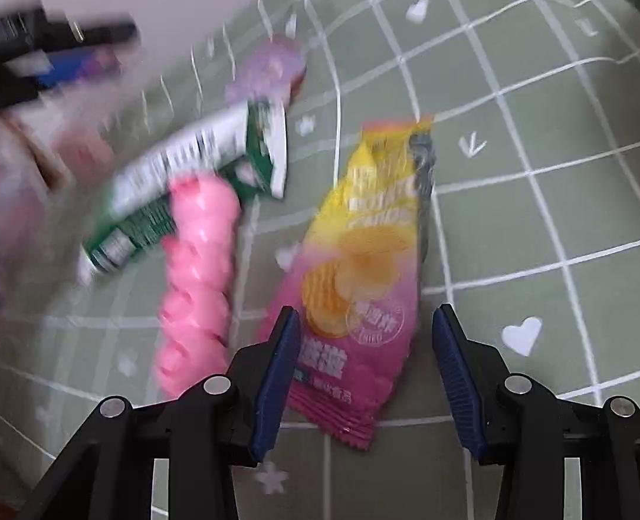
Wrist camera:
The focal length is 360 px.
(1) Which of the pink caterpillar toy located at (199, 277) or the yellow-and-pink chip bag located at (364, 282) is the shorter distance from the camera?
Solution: the yellow-and-pink chip bag
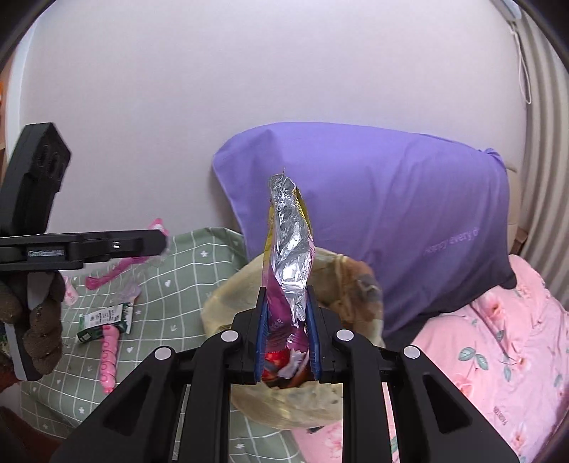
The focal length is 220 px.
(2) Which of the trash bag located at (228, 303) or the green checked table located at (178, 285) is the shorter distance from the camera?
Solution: the trash bag
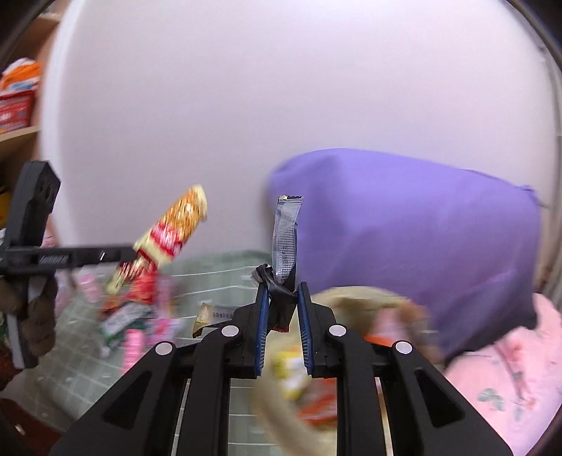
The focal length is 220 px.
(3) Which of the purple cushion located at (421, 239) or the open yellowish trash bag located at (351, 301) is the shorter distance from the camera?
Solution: the open yellowish trash bag
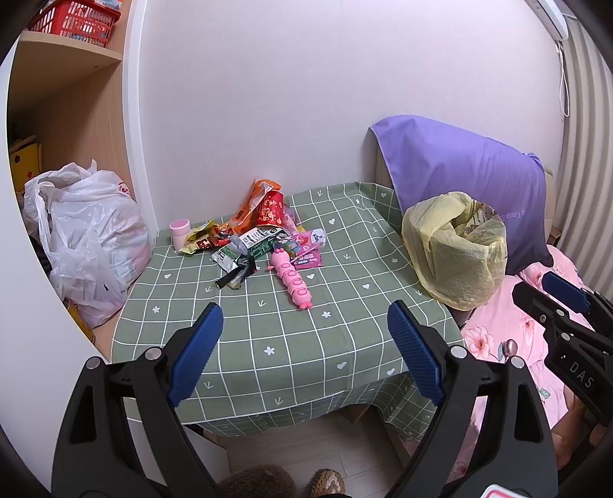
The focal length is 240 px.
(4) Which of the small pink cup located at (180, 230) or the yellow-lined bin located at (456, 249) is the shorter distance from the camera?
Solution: the yellow-lined bin
